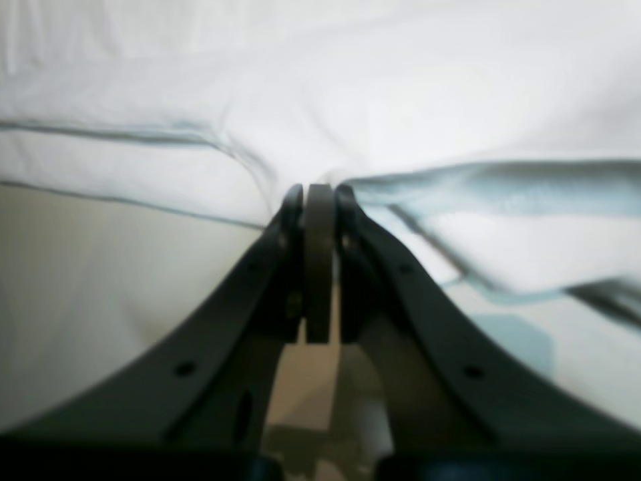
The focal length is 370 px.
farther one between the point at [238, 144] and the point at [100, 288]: The point at [100, 288]
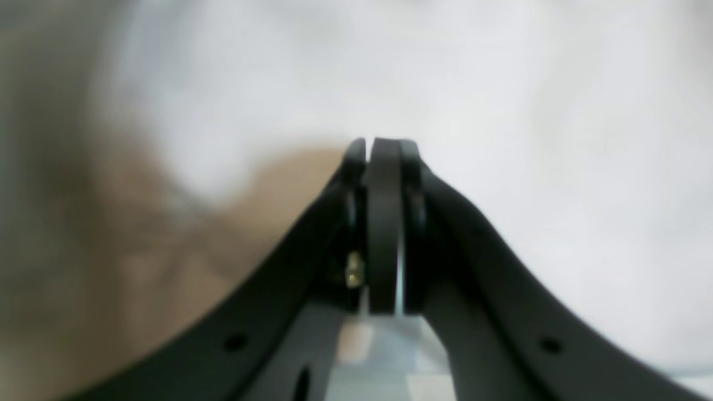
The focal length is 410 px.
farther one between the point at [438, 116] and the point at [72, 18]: The point at [72, 18]
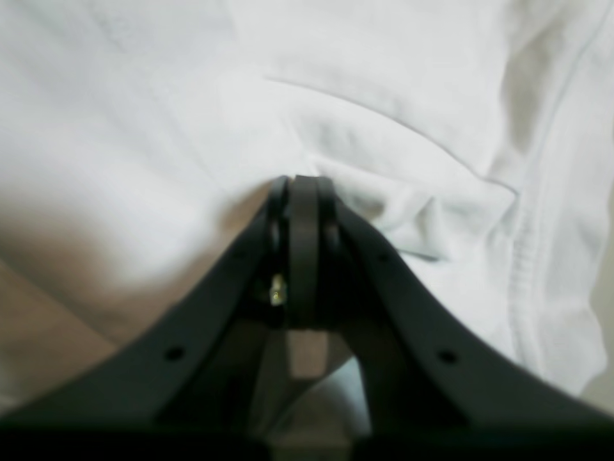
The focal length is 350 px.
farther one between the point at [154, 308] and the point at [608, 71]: The point at [608, 71]
